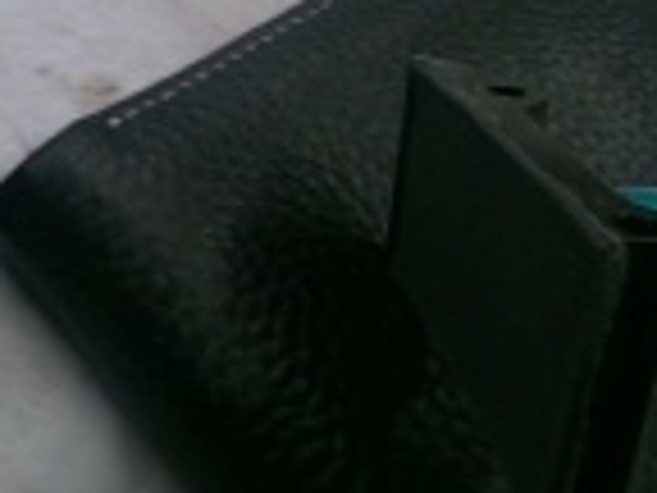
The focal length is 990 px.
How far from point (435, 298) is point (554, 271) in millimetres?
19

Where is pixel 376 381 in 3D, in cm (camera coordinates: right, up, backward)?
(0.4, -1.3, -10.1)

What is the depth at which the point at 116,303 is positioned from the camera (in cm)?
9.9

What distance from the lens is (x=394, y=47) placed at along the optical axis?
0.122 meters

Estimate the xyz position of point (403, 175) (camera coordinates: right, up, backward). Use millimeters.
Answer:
(7, 7, -101)

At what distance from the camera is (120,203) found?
10.1 centimetres

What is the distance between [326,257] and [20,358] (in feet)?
0.110

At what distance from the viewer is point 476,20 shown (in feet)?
0.437

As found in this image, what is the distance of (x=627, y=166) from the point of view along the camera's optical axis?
0.421ft

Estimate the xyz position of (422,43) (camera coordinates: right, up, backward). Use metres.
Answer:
(0.011, 0.025, -0.125)

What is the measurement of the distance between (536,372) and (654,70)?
0.076 m

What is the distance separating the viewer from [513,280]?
8.3 cm

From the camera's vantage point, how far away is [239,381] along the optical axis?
10.0cm

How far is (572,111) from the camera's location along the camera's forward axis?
0.427 feet

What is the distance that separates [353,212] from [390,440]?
0.023m

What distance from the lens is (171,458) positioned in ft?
0.341
